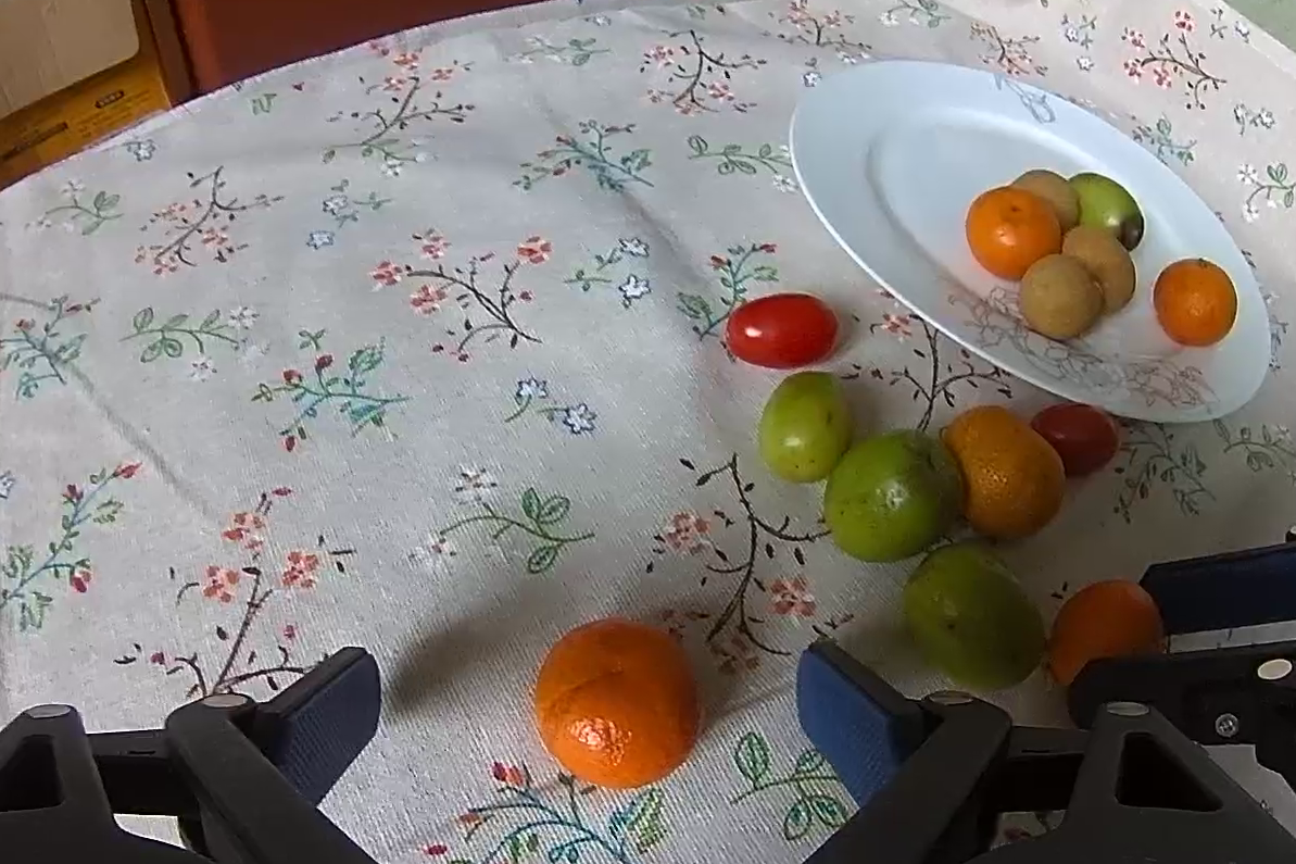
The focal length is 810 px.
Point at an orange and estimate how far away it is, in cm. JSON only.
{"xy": [618, 700], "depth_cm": 14.3}
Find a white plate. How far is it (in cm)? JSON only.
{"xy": [895, 146], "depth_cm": 28.6}
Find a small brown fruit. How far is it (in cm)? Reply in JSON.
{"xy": [1058, 292], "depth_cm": 21.4}
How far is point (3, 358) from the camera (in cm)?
21.6
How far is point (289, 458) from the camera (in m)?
0.201
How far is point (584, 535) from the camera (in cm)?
19.2
